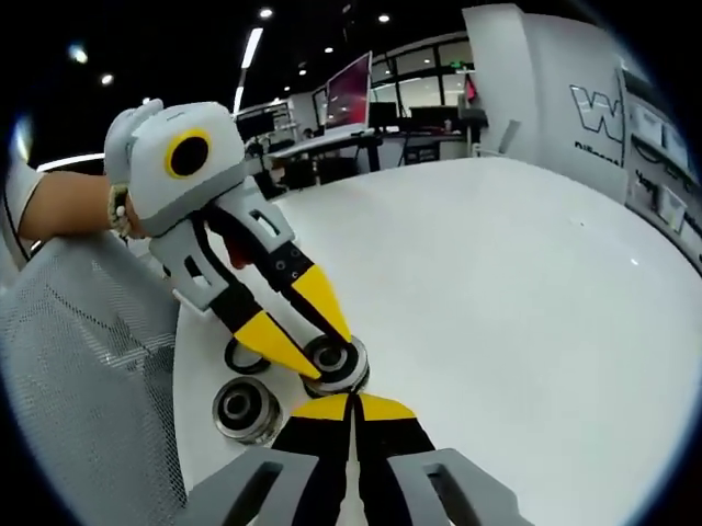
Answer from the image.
Give the depth of point (x=440, y=384) relative to the camera. (Unit: cm) Round it. Format: JSON
=> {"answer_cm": 12}
Say the depth of the held wheel @ (x=336, y=363). (Unit: cm) Round it. Format: JSON
=> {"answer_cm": 13}
Could you estimate how far point (x=278, y=385) is from the camera (cm)? Round it. Format: JSON
=> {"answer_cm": 14}
Which is farther out, point (x=273, y=173) or point (x=279, y=422)? Format: JSON
=> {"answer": "point (x=273, y=173)"}
How far into the scene is point (x=215, y=112), counting from the camera (cm)? Round it. Format: JSON
=> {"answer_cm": 9}
